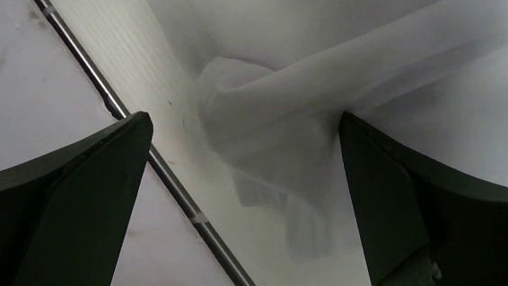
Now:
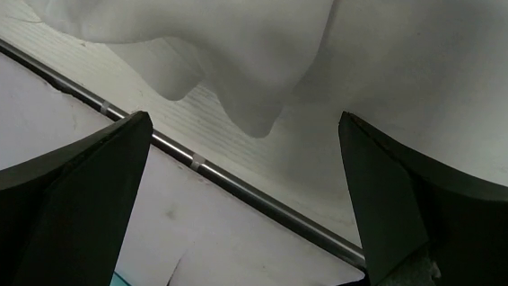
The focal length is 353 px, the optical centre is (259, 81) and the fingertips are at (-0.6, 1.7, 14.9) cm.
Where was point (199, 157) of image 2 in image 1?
[204, 218]
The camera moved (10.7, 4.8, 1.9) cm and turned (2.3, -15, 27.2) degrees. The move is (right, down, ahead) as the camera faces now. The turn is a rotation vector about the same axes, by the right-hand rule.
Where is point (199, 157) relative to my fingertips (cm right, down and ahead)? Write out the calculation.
Match in image 1: (204, 218)
Lens distortion: small
With the camera's turn undone = (204, 218) rotated by (-2.3, 15, -27.2) degrees = (368, 225)
Disparity in x = 368 - 199 = 169 px
Pixels from centre = 368 - 259 = 109 px
Depth = (focal length * move right - pixels from centre * move ahead) / disparity = (353 * 10.7 - 109 * 1.9) / 169 = (3777.1 - 207.1) / 169 = 3570 / 169 = 21.1 cm
Right of the camera = (x - centre x) * depth / focal length = (199 - 259) * 21.1 / 353 = -3.6 cm
Down from the camera = (y - centre y) * depth / focal length = (157 - 81) * 21.1 / 353 = 4.5 cm
Offset = (right, down, depth) - fingertips = (-3.6, 4.5, 21.1) - (-0.6, 1.7, 14.9) = (-3.0, 2.8, 6.2) cm
Between the fingers? no
